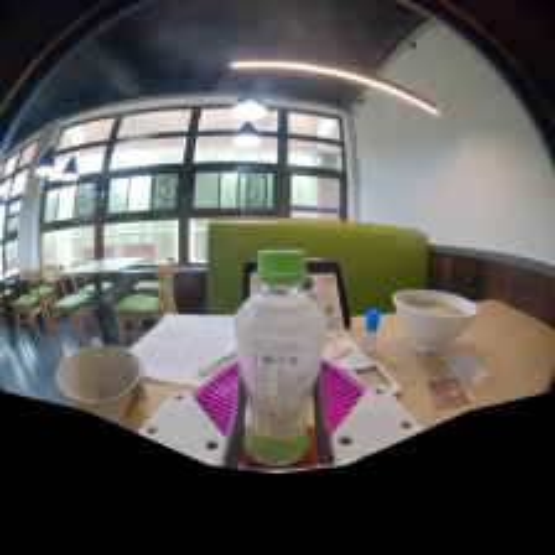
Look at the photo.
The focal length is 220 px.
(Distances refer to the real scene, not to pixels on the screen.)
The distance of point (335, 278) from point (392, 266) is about 75.7 centimeters.
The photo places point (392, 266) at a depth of 109.3 centimeters.
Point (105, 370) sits 17.0 centimeters from the camera.
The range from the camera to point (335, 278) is 52.6 centimeters.
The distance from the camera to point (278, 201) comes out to 286.4 centimeters.
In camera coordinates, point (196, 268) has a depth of 265.8 centimeters.
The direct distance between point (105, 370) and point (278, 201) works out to 293.2 centimeters.
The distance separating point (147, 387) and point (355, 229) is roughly 108.3 centimeters.
